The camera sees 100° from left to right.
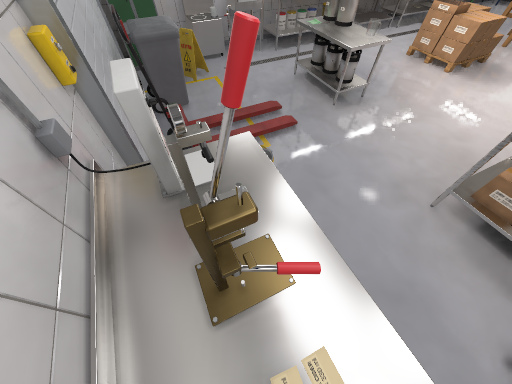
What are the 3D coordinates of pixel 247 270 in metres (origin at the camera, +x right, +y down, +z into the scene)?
(-0.018, 0.162, 0.445)

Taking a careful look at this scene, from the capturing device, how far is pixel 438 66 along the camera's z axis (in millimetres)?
3641

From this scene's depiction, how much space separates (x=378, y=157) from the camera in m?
2.281

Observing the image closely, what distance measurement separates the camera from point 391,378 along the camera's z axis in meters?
0.515

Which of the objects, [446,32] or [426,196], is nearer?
[426,196]

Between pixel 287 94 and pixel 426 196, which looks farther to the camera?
pixel 287 94

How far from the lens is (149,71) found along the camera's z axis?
2396 mm

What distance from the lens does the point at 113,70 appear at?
58.3 cm

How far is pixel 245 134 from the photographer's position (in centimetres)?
108.3

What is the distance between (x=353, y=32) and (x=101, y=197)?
3.185 meters

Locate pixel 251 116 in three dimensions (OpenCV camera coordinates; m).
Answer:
(-0.056, -0.940, 2.681)

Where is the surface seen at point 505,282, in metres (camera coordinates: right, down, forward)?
(1.748, 0.634, 1.509)

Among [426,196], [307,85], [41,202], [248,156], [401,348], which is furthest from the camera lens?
[307,85]

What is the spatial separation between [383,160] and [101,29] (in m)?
3.080

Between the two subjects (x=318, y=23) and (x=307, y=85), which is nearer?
(x=318, y=23)

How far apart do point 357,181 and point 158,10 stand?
13.175 ft

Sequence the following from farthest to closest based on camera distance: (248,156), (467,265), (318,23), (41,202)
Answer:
(318,23) > (467,265) > (248,156) > (41,202)

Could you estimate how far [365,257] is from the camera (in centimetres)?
161.8

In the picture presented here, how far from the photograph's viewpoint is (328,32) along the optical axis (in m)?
2.605

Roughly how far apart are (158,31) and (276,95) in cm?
157.3

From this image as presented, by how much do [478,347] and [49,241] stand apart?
2125 millimetres

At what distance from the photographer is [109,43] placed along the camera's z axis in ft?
7.438

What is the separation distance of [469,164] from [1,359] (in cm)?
324.3
